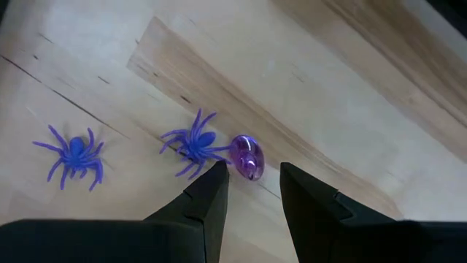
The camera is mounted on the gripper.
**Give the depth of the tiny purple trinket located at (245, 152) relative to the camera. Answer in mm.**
approximately 108 mm

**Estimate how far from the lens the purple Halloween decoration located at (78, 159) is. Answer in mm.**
approximately 112 mm

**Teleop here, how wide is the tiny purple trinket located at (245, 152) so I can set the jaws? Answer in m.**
approximately 0.014 m

